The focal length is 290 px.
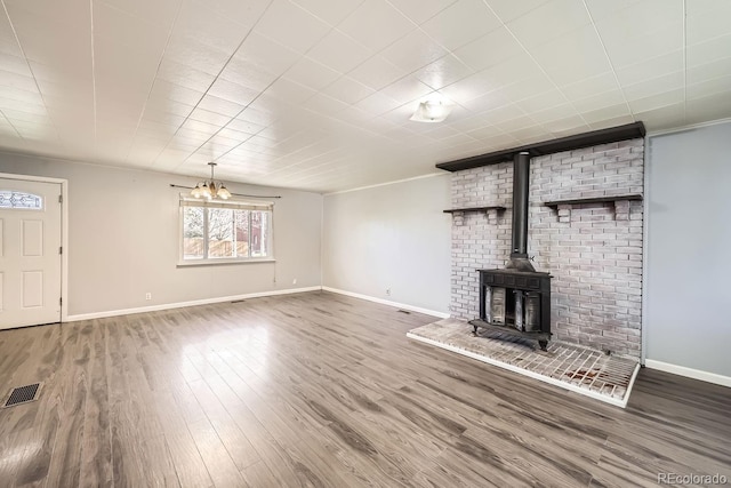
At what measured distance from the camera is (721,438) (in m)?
2.14

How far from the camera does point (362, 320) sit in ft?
16.8

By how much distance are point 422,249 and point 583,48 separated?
4.05 m

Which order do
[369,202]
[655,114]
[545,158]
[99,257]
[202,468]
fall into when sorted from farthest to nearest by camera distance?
[369,202] → [99,257] → [545,158] → [655,114] → [202,468]

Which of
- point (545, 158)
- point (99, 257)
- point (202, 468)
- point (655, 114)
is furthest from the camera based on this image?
point (99, 257)

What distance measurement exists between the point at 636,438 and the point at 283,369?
3.03 m

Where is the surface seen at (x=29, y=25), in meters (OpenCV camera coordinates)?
(-1.99, -1.29, 1.75)

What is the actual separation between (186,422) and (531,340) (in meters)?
3.92

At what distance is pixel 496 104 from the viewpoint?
2.77m

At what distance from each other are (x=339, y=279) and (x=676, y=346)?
6055 mm

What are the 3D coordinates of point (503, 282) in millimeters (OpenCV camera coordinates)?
(1858, 524, 3977)

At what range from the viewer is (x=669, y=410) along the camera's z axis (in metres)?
2.48

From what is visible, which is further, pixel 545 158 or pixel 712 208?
pixel 545 158

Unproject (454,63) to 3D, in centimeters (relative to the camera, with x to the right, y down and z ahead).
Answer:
(64, -131, 214)

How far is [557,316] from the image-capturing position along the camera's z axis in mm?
3949

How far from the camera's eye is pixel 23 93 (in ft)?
8.37

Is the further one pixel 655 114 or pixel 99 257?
pixel 99 257

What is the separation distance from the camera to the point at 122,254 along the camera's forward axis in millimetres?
5320

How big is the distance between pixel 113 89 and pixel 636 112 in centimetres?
481

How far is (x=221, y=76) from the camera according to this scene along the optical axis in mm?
2289

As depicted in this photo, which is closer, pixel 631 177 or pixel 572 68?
pixel 572 68

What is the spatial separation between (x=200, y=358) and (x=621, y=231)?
17.1 feet

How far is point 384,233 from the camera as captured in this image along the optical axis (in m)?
6.51
